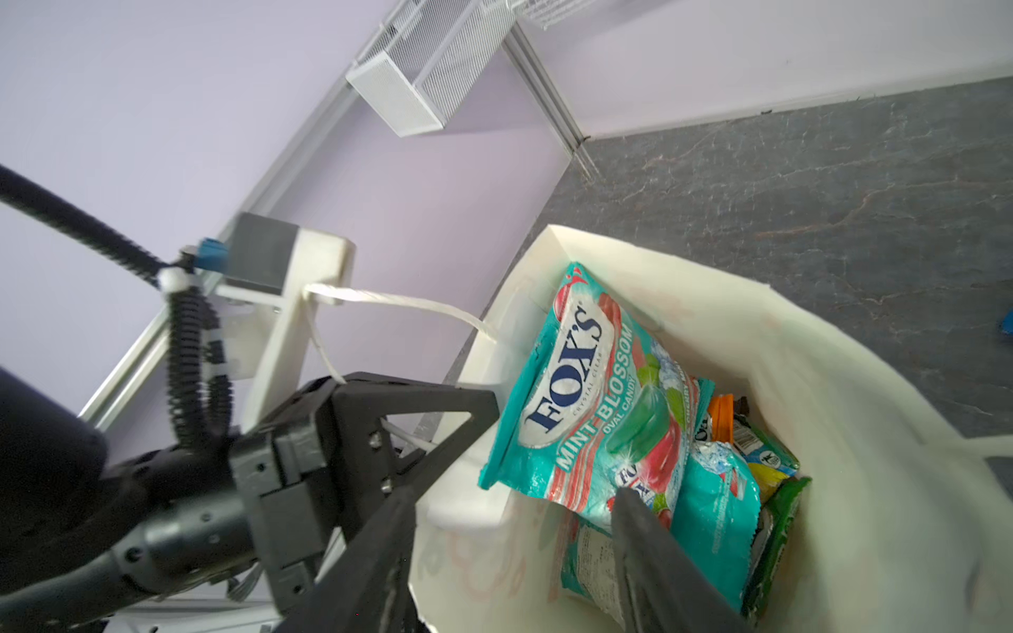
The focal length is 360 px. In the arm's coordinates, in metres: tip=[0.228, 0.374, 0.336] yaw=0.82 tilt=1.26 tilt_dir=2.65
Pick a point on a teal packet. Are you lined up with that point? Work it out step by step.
Teal packet: pixel (603, 414)
Where the gripper would land if it went straight down: (755, 586)
Offset right in the image ≈ -0.006 m
Offset up in the image ≈ 0.058 m
Image right, in the arm's axes = (cos(yaw), sin(yaw)) = (cos(0.82), sin(0.82)) = (0.682, 0.731)
Image up, in the arm's axes = (-sin(yaw), cos(yaw)) = (-0.731, 0.682)
Move = offset right × image right + offset up × image up = -0.006 × (0.682, 0.731) + 0.058 × (-0.731, 0.682) = (-0.046, 0.035) m
New position = tip + move = (0.228, 0.374) + (-0.046, 0.035) = (0.182, 0.409) m
Length of the move = √((-0.046)² + 0.035²) = 0.058 m
Lined up (within 0.02 m)? 0.058 ≥ 0.02, so no
